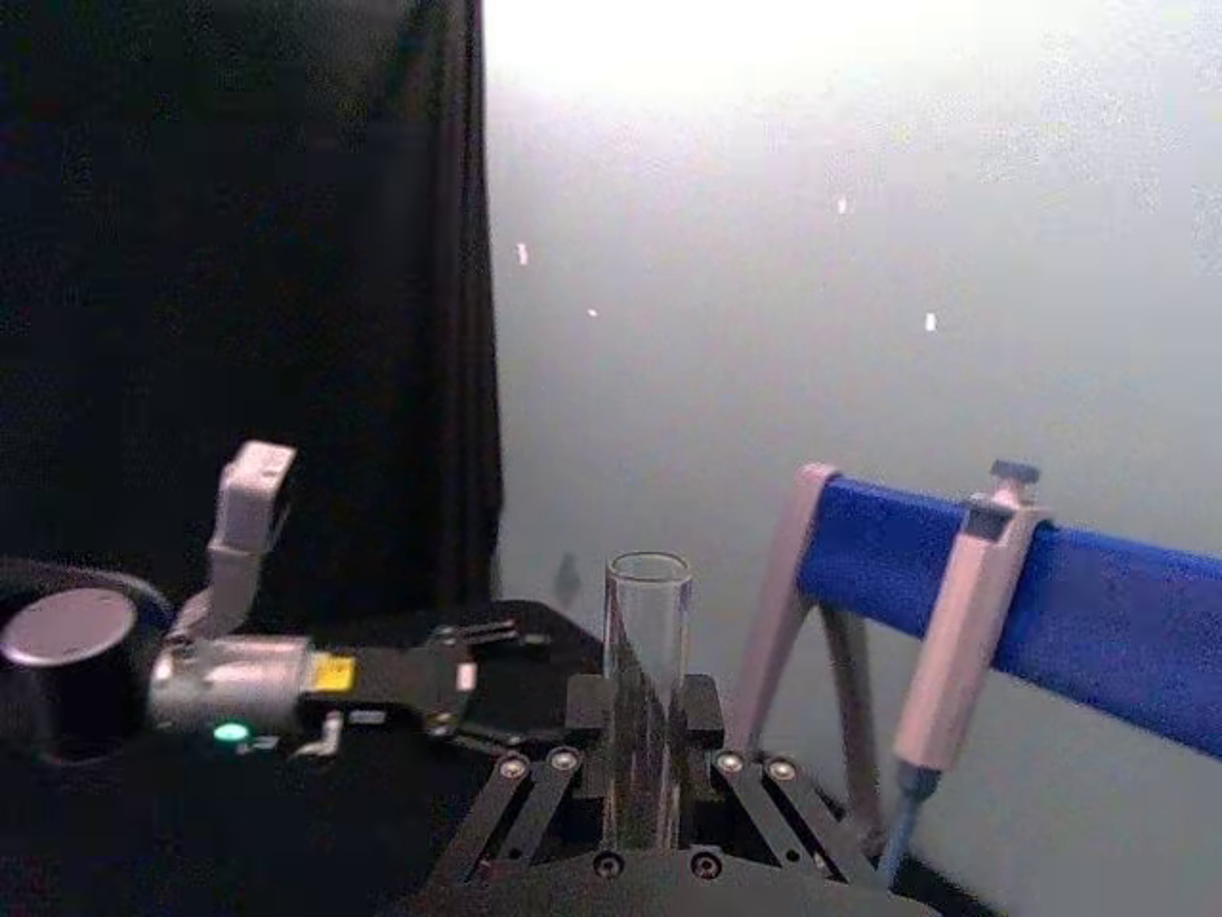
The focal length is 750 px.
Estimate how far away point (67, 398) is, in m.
0.873
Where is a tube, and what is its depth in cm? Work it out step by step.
Position in the image: (646, 583)
Edge pixels: (610, 700), (680, 702)
Span in the image = sqrt((680 - 610)**2 + (702 - 700)**2) = 70 px
Real span ~ 1.3 cm
Distance = focal length * real span / span in the image = 750 * 1.3 / 70 = 13.9 cm
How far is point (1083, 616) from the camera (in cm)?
30.0
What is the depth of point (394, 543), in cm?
108.7
